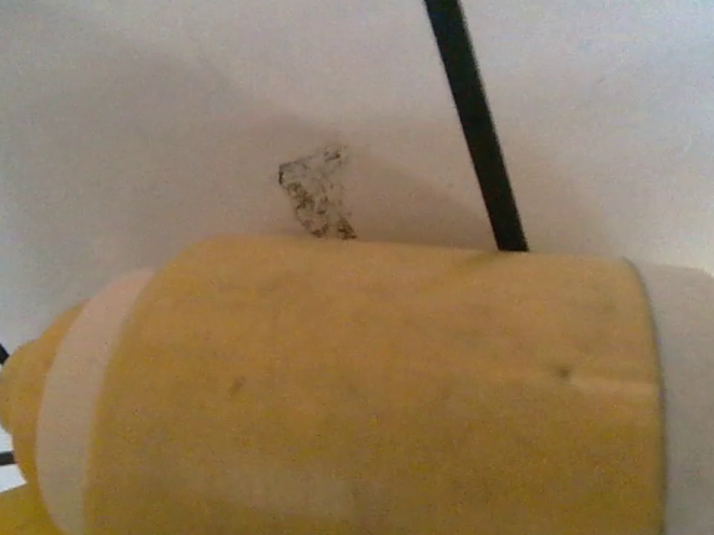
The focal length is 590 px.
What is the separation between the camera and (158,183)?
0.087 m

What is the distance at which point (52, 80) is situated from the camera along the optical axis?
83 millimetres

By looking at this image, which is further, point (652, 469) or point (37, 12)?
point (37, 12)

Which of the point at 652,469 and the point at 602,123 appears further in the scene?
the point at 602,123

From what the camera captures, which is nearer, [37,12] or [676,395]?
[676,395]

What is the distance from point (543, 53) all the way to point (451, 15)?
0.011m

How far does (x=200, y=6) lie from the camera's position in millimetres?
73

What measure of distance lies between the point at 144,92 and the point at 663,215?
0.228ft

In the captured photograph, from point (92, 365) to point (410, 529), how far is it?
0.121 feet

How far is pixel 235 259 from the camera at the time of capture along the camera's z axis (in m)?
0.067

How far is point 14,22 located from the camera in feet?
0.261

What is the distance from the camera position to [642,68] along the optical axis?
64 millimetres

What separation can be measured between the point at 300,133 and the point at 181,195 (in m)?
0.022

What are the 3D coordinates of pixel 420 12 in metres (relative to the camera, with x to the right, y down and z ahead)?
(0.007, -0.029, 0.067)

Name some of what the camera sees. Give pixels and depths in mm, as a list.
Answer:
- yellow cylinder (383, 429): 50 mm

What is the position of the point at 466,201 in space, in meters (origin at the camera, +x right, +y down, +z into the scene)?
(0.014, -0.009, 0.077)

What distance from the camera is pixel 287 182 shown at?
3.21 inches

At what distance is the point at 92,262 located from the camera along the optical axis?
0.097 m
